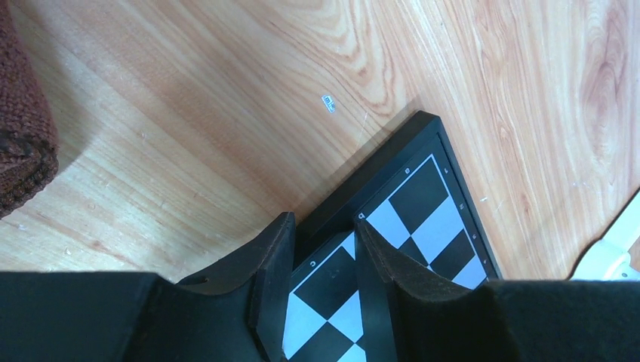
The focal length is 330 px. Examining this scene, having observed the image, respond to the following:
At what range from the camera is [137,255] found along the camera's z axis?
0.128 meters

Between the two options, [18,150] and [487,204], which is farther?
[487,204]

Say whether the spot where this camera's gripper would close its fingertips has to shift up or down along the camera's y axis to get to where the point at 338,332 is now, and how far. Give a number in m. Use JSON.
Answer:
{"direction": "down", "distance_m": 0.060}

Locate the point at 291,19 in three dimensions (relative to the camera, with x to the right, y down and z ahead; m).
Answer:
(-0.013, -0.063, 0.124)

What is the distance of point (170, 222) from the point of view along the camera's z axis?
5.10 inches

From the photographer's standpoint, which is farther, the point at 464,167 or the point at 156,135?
the point at 464,167

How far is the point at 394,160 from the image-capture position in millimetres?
157

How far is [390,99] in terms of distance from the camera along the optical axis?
0.160 m

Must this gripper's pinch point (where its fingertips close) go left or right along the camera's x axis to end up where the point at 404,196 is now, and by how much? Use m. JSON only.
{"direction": "right", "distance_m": 0.041}

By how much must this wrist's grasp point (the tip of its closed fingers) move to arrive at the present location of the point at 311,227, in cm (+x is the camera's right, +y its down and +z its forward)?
(-0.6, 0.2, 0.3)

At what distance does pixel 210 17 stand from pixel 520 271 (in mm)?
318

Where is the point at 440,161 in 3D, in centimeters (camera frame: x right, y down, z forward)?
(6.1, -1.2, 17.2)

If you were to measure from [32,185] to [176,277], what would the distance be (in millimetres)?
64

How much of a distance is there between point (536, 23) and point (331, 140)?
14.9cm

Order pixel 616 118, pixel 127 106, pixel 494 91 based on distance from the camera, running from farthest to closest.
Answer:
1. pixel 616 118
2. pixel 494 91
3. pixel 127 106

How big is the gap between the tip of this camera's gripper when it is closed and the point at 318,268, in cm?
2.1

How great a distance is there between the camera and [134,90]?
0.108m

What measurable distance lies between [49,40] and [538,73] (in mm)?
248

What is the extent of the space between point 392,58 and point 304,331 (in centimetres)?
13.9

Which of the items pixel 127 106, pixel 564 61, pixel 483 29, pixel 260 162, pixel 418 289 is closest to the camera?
pixel 418 289

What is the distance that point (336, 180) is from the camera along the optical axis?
0.161 metres

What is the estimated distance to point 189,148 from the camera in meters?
0.123

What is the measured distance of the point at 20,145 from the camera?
0.074 m

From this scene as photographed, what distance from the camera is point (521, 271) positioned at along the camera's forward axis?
298 mm

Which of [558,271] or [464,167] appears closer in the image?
[464,167]

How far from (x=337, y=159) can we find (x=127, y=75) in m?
0.091

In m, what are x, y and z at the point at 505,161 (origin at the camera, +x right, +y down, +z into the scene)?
(0.124, -0.016, 0.224)
